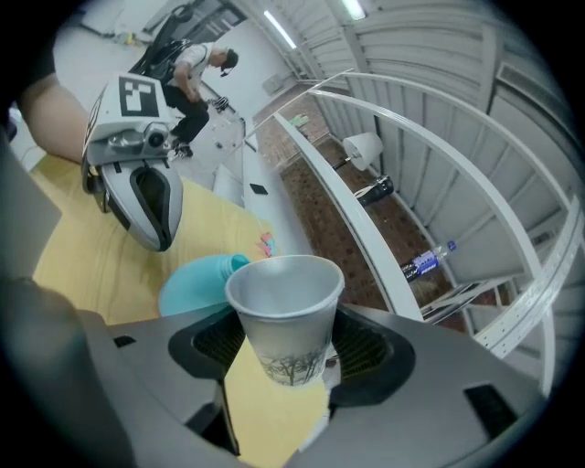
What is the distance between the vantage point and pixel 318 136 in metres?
1.613

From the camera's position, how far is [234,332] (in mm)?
77

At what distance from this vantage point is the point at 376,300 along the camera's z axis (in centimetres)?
75.0

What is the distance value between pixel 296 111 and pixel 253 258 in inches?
131.92

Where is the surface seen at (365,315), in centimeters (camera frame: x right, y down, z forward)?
(4.3, 4.7, 6.7)

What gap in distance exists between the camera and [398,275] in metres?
0.267

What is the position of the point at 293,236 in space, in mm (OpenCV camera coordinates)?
(29, 12, 937)

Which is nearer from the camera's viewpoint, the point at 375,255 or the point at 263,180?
the point at 375,255

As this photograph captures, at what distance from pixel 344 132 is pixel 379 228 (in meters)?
0.929

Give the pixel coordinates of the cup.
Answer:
(284,316)

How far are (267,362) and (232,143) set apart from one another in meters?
3.208

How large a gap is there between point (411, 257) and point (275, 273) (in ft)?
3.299

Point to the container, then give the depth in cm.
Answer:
(196, 280), 10.0 cm

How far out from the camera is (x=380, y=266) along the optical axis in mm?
297

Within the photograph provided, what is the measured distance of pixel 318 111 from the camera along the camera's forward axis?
189.6 cm

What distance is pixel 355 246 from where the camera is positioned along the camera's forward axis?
949 millimetres

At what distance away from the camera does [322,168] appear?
20.36 inches

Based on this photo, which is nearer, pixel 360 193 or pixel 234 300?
pixel 234 300

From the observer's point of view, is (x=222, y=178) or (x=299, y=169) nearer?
(x=222, y=178)
